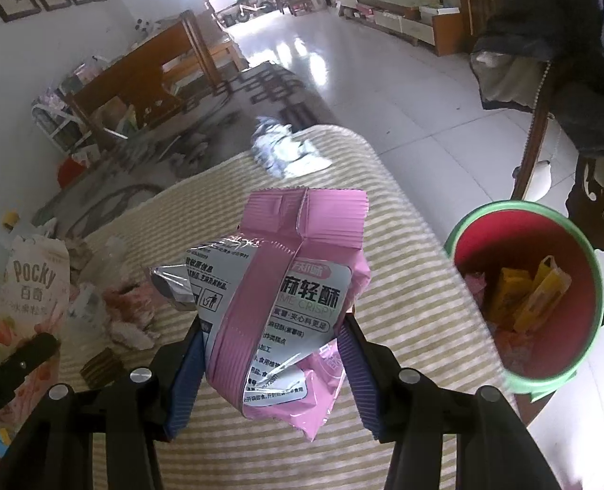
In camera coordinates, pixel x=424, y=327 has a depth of 208 mm.
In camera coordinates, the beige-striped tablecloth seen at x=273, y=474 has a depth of 174 mm.
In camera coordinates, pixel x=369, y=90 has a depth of 1761 mm.
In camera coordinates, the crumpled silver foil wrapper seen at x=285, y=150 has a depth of 304 mm.
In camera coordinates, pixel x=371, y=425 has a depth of 67 mm.
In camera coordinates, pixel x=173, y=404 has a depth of 63 mm.
